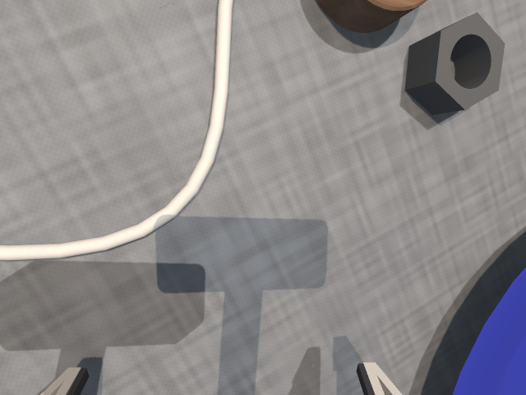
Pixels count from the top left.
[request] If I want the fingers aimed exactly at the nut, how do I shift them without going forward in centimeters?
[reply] 10.4 centimetres to the right, then 9.5 centimetres up
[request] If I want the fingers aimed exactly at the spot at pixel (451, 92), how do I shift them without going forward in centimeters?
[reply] 8.9 centimetres to the right, then 8.4 centimetres up
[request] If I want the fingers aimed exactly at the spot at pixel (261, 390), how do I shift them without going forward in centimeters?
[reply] 1.3 centimetres to the right, then 3.5 centimetres down
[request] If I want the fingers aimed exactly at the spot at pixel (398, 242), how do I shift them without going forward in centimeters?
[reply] 7.8 centimetres to the right, then 1.8 centimetres up
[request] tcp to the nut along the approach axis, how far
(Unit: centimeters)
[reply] around 7.2 centimetres
